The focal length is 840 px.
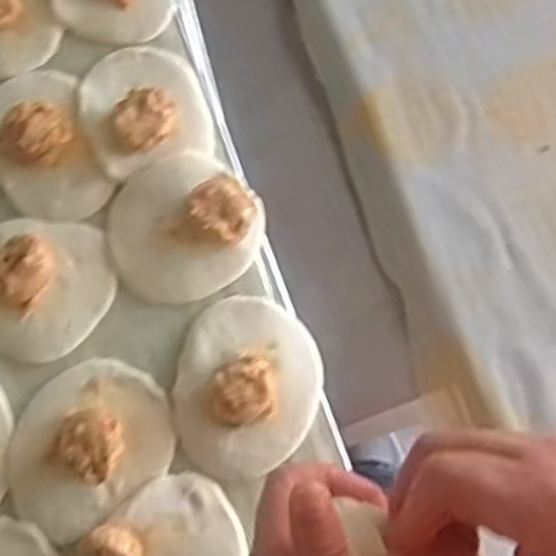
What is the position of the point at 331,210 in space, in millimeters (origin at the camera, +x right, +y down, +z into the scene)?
(41, -54, 659)

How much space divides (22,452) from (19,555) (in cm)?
5.6

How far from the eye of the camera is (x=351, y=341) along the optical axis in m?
0.660

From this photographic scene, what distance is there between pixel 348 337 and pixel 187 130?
0.210m

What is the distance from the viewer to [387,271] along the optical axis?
643mm

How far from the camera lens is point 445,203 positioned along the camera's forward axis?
0.627 metres

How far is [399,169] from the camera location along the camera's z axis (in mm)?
628

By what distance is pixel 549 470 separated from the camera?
343 millimetres

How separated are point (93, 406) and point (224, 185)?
0.518 ft

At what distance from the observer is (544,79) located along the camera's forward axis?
66.3cm

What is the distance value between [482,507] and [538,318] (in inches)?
11.65

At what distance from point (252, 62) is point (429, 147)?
16.5 centimetres

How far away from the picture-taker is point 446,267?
0.621 metres

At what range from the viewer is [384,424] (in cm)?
64.5

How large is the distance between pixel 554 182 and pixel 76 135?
356 mm

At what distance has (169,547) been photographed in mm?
520

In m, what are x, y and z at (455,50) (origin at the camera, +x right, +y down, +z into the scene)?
(0.139, -0.178, 0.651)

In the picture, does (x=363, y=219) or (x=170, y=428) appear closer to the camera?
(x=170, y=428)

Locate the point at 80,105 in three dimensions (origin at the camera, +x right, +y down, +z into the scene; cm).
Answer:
(-13.3, -11.5, 54.2)
